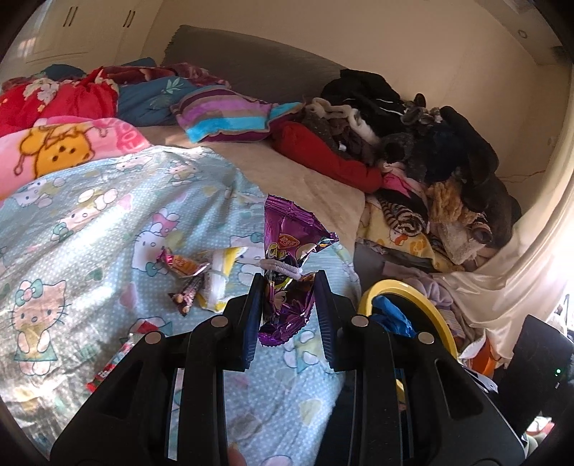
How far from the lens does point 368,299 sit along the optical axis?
333 millimetres

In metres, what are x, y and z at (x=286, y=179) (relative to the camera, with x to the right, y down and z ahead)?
(0.000, -0.151, 0.676)

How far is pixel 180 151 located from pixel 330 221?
0.45 m

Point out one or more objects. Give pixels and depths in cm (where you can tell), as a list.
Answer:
- purple foil snack wrapper (287, 251): 11.2 cm
- Hello Kitty sheet (90, 222)

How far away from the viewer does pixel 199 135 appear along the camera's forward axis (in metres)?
0.58

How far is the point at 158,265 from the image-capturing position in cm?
25.1

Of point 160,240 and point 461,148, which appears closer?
point 160,240

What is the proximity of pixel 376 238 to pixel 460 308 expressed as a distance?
0.50 meters

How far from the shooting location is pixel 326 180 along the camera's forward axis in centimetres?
83.2

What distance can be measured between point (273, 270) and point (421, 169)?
0.94 meters

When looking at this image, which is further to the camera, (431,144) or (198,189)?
(431,144)

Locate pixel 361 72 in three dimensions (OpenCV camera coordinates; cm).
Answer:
(40.9, -85.7, 93.9)

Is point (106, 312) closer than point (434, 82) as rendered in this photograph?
Yes

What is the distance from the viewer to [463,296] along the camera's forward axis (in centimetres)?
69.2

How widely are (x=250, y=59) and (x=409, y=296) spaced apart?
1.75m

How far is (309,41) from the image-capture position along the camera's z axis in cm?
129.3

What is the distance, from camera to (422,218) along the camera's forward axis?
34.31 inches

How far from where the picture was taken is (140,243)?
0.812 feet
